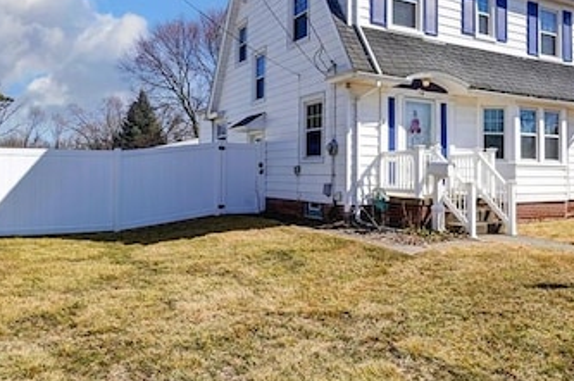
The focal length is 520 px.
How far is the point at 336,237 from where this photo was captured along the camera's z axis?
9628mm

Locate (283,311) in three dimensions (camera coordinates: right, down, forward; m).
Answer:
(-0.03, 1.28, 5.55)

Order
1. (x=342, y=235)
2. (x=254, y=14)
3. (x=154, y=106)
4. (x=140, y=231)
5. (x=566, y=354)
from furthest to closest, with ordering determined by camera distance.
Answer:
(x=154, y=106) > (x=254, y=14) > (x=140, y=231) > (x=342, y=235) > (x=566, y=354)

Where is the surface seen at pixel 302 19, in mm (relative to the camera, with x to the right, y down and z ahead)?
(407, -4277, 12771)

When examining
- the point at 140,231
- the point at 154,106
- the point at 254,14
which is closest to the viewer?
the point at 140,231

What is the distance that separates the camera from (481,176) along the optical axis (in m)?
10.4

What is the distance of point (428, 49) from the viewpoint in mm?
12207

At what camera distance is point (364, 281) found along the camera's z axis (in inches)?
261

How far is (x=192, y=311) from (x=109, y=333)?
91 cm

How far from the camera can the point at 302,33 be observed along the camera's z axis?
12768mm

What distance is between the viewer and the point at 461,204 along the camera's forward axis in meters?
10.1

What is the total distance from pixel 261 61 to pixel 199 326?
11.2 m

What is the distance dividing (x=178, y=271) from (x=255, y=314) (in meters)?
2.32

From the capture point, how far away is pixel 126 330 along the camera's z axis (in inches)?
198

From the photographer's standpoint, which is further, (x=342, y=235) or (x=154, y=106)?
(x=154, y=106)

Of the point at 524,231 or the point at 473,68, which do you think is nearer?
the point at 524,231

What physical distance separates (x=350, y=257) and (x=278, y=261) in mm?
1109

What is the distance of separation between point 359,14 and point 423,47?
184 centimetres

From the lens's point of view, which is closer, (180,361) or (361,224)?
(180,361)

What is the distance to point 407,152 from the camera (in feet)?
34.5

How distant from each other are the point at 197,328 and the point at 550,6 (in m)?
14.8

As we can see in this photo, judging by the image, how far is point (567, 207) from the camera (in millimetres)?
14264

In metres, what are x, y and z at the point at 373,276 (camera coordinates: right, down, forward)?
(1.15, 1.13, 6.85)
